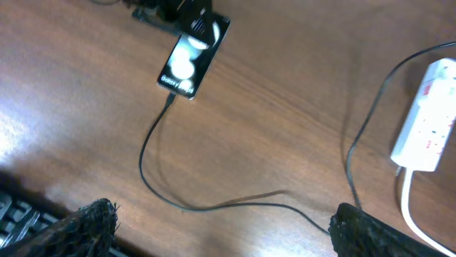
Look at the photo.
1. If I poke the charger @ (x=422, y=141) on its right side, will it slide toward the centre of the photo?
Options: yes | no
yes
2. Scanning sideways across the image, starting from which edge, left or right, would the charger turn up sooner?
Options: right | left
right
